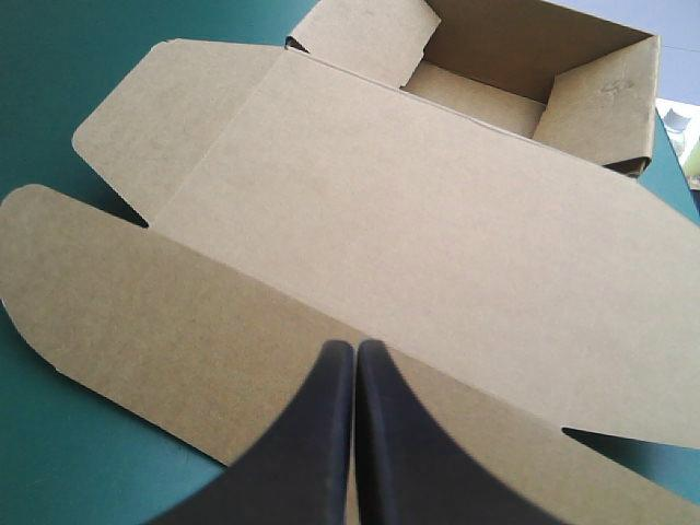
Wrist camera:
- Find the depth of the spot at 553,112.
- Somewhere near 0.503 m.
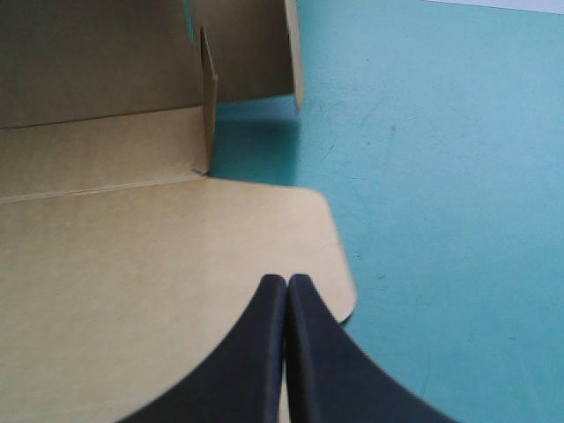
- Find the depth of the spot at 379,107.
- Somewhere near 0.470 m.
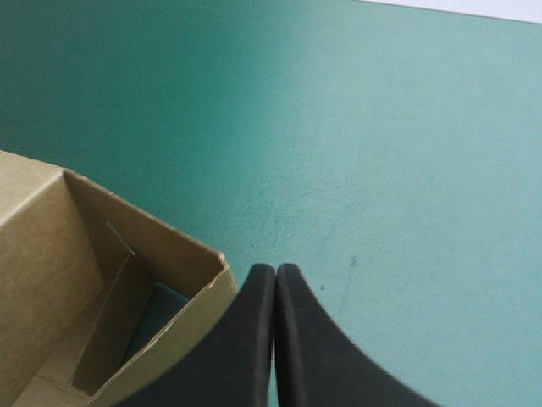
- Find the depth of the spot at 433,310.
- Somewhere near 0.359 m.
